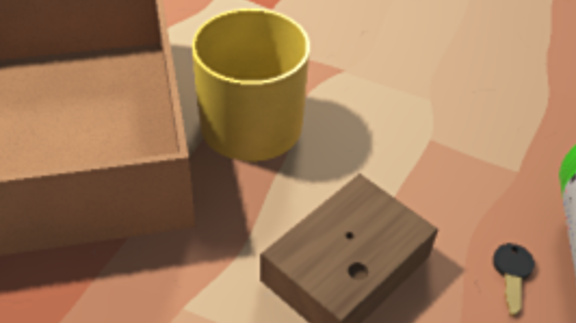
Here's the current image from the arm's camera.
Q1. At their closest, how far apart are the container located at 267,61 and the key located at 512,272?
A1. About 117 millimeters.

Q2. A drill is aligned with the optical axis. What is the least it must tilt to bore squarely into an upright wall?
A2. About 48°.

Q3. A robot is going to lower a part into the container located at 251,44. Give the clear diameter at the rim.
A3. About 55 millimeters.

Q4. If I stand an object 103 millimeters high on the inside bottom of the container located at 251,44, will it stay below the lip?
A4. No.

